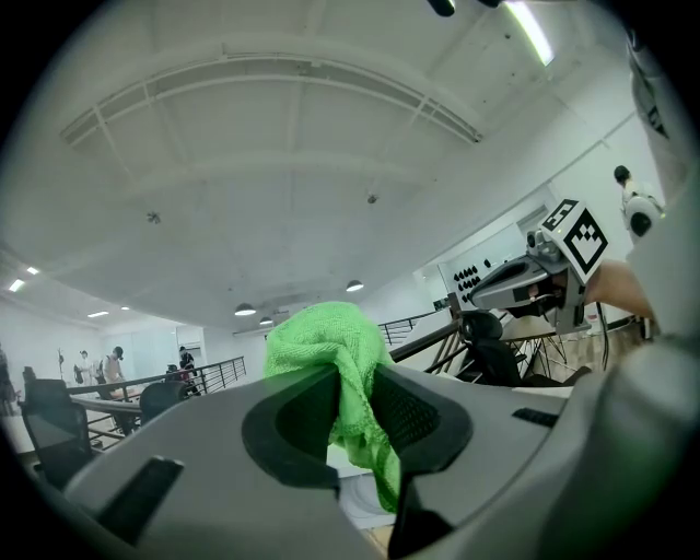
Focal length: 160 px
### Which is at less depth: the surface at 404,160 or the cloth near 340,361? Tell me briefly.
The cloth near 340,361 is in front.

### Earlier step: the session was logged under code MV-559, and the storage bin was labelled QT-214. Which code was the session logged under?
The session was logged under code MV-559.

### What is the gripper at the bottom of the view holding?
A bright green cloth

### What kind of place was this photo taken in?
It is a large indoor room with white walls, a high white ceiling, railings and office chairs.

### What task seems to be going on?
Picking up or handling a cloth

